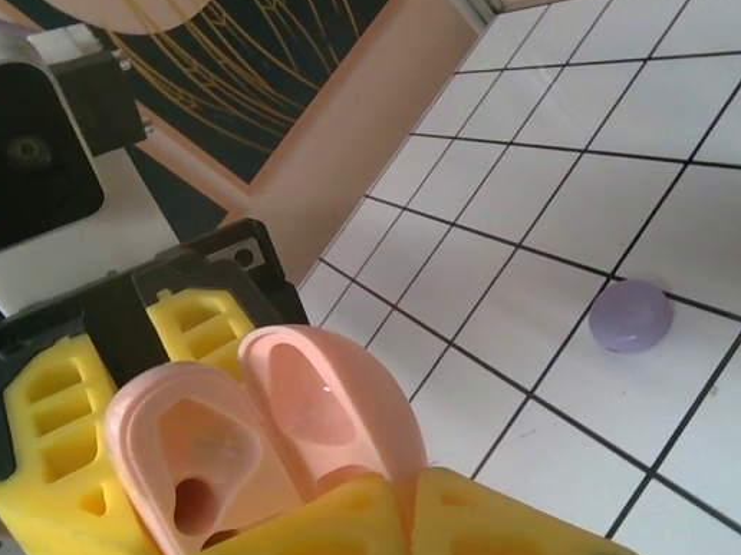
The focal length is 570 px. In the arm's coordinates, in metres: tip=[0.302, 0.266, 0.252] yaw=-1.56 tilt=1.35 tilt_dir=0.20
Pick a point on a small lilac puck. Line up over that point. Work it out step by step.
Small lilac puck: pixel (632, 313)
Where the gripper would land: (409, 503)
Offset right in the image ≈ 0.004 m
Offset up in the image ≈ 0.201 m
Image right, in the arm's axes = (cos(yaw), sin(yaw)) = (cos(-1.56), sin(-1.56)) = (0.011, -1.000)
Image up, in the arm's axes = (-sin(yaw), cos(yaw)) = (1.000, 0.011)
Move = offset right * image right + offset up * image up = 0.004 * (0.011, -1.000) + 0.201 * (1.000, 0.011) = (0.201, -0.002) m
Target = tip + move = (0.302, 0.266) + (0.201, -0.002) = (0.503, 0.264) m
Distance to move = sqrt(0.201^2 + (-0.002)^2) = 0.201 m
Lined up before the move (within 0.02 m)? 0.201 >= 0.02, so no
